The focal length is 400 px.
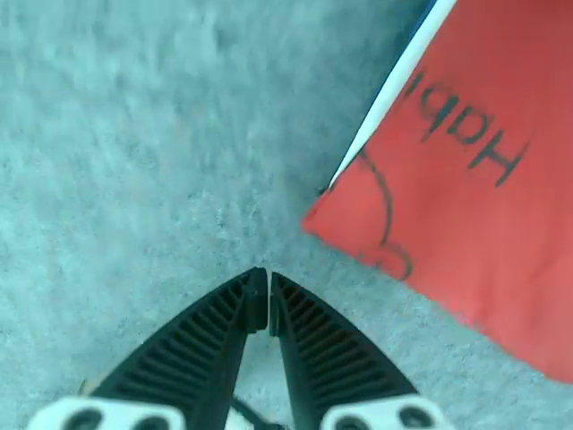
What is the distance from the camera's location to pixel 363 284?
0.224m

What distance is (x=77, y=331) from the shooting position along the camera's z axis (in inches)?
9.86

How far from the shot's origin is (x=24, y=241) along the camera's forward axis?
22.5 centimetres

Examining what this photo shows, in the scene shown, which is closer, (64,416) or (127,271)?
(64,416)

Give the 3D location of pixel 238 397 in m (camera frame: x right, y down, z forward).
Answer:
(-0.039, 0.125, 0.279)

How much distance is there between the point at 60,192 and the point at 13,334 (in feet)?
0.372

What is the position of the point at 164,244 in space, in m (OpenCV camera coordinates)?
(-0.071, 0.015, 0.220)

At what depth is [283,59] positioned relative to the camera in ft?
0.576

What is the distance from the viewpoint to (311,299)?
11.5 centimetres

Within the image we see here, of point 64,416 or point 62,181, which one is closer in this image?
point 64,416

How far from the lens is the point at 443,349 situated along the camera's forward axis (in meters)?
0.241

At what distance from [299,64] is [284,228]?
82mm

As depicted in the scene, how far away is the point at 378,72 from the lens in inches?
6.91

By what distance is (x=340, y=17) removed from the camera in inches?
6.58

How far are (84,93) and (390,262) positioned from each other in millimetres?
162

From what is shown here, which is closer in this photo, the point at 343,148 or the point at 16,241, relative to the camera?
the point at 343,148

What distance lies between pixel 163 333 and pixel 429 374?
0.203 meters
